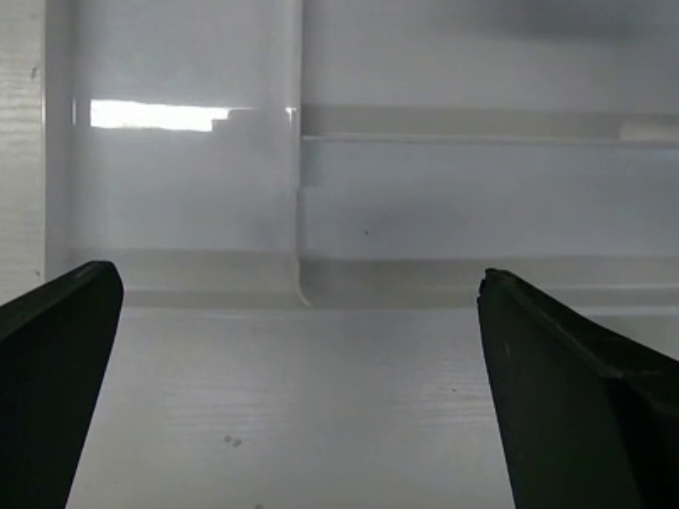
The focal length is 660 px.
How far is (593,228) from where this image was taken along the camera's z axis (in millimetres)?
360

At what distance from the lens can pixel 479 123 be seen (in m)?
0.34

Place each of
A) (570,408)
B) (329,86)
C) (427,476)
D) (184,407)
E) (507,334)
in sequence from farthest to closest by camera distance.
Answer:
(427,476), (184,407), (329,86), (507,334), (570,408)

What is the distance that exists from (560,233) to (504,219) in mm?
32

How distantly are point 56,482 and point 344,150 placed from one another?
24.0cm

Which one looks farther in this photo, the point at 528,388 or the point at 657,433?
the point at 528,388

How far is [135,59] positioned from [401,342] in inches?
7.83

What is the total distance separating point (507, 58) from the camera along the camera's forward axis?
336 mm

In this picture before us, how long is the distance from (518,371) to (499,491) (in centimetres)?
28.9

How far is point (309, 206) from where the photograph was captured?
336mm

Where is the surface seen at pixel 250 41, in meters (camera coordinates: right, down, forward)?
(-0.044, -0.105, 0.318)

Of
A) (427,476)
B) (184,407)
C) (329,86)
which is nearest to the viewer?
(329,86)

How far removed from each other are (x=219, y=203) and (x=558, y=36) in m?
0.19

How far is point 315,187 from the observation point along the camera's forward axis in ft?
1.10

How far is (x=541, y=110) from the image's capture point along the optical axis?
344 millimetres

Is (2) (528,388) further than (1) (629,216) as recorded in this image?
No

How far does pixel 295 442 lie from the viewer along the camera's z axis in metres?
0.36

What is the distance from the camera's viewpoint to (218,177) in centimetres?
32.8

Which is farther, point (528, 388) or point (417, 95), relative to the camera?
point (417, 95)

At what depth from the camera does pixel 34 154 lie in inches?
12.35

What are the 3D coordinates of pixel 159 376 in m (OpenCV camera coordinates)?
(-0.093, 0.063, 0.344)

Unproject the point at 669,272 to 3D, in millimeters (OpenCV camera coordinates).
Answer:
(182, 9, 370)

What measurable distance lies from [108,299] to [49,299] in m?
0.03
